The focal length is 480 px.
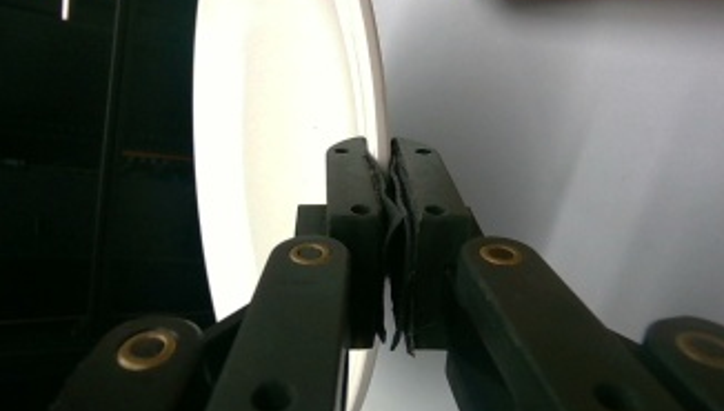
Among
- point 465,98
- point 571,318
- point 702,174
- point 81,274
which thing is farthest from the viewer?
point 81,274

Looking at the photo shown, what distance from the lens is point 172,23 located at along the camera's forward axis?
1456mm

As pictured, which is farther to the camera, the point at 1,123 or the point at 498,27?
the point at 1,123

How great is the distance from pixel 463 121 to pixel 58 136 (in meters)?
1.989

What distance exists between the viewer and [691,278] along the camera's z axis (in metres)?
0.132

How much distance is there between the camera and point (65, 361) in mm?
993

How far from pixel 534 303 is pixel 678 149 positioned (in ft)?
0.324

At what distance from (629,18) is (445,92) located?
3.28 inches

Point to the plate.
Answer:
[278, 101]

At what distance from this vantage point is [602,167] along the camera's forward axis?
154 mm

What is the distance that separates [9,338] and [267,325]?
1.250 m

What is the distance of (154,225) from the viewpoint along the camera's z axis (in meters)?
1.095

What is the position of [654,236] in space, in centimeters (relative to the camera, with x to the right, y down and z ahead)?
(8.3, 0.9, 14.0)

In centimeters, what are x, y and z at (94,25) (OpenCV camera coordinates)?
(-85.4, -57.5, 149.6)

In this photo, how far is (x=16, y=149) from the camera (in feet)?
5.646

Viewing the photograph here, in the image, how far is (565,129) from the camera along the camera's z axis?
0.545 ft

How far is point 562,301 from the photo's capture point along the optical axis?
0.221 ft

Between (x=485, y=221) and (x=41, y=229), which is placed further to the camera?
(x=41, y=229)
